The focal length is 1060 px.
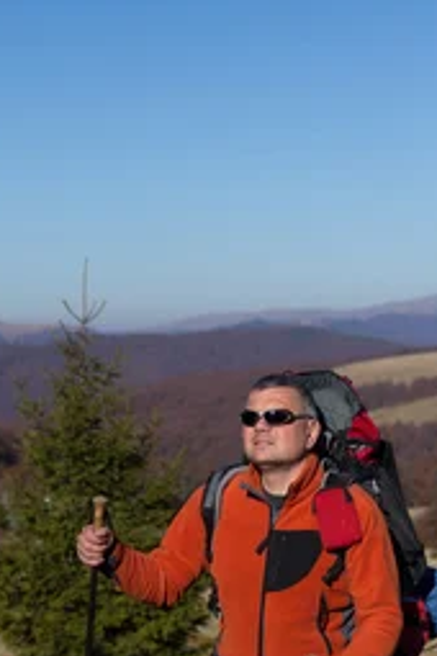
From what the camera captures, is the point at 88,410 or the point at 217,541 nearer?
the point at 217,541

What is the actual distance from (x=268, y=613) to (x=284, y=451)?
1.69 ft

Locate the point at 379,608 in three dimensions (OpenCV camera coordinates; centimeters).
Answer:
(48, 86, 332)

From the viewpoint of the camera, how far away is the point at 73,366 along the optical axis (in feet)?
39.8

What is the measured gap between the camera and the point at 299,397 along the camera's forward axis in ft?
11.8

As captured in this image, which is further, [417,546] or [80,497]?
[80,497]

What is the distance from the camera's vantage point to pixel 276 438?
11.5 ft

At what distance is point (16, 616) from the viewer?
39.0 feet

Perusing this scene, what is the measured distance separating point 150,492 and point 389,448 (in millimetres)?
8390

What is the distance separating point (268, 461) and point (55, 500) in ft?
28.3

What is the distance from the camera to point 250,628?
3482 millimetres

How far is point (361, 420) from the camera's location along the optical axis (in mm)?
3749

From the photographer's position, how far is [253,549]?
11.5ft

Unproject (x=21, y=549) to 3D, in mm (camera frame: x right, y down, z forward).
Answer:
(-2220, 2512, 11879)

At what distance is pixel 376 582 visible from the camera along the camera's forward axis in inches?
131

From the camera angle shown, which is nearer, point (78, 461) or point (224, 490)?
point (224, 490)

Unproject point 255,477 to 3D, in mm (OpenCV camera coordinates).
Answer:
(123, 517, 3679)

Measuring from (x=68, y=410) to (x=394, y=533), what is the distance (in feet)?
28.3

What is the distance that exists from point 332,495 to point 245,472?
0.42 meters

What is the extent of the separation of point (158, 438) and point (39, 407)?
4.69 feet

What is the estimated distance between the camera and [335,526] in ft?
10.9
